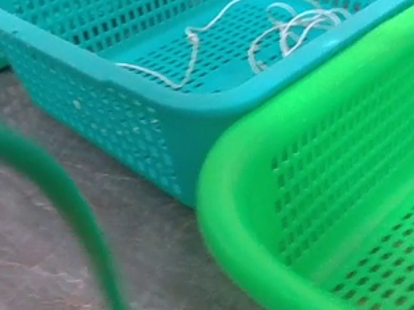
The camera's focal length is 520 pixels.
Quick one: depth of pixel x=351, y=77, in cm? About 25.8cm.
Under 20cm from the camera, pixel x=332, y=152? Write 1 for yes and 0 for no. 0
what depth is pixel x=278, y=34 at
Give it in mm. Approximately 496mm.
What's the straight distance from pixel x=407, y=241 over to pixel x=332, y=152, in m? I get 0.073m.
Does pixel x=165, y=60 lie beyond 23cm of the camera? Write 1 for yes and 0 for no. 1
